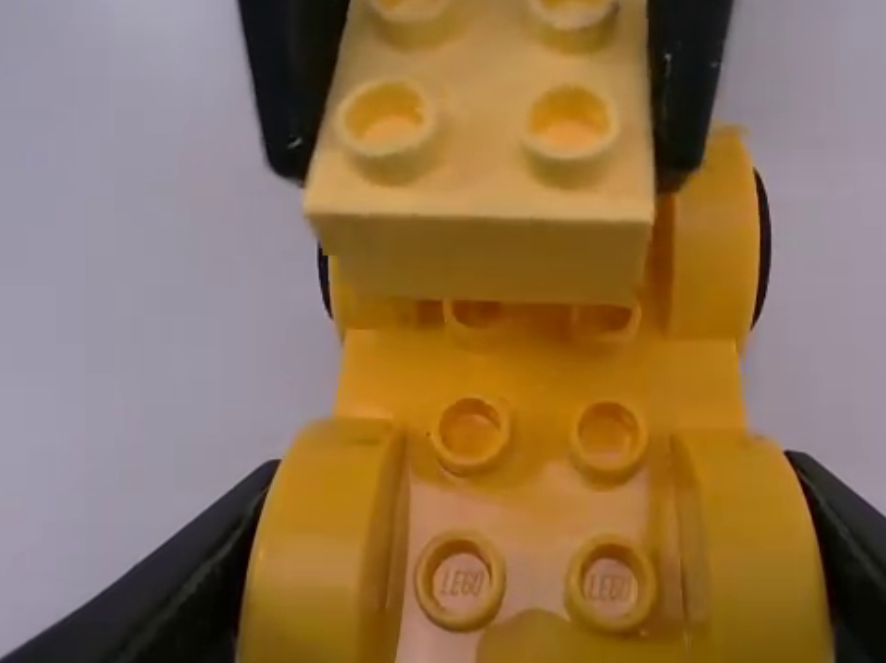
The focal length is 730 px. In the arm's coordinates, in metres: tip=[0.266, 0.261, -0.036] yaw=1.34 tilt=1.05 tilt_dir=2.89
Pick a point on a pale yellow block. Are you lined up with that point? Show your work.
Pale yellow block: at (482, 162)
Where the gripper would land if it went straight down: (537, 500)
Offset right in the picture ≈ -0.006 m
Offset up in the picture ≈ 0.019 m
Picture right, in the arm's axes = (cos(yaw), sin(yaw)) = (cos(1.34), sin(1.34)) = (0.229, 0.973)
Picture up, in the arm's axes = (-sin(yaw), cos(yaw)) = (-0.973, 0.229)
Move = offset right · picture right + offset up · picture up = -0.006 · (0.229, 0.973) + 0.019 · (-0.973, 0.229) = (-0.020, -0.001) m
Goal = tip + move = (0.266, 0.261) + (-0.020, -0.001) = (0.246, 0.260) m
Distance to move = √((-0.020)² + (-0.001)²) = 0.02002 m
Lined up (within 0.02 m)? 0.02002 ≥ 0.02, so no
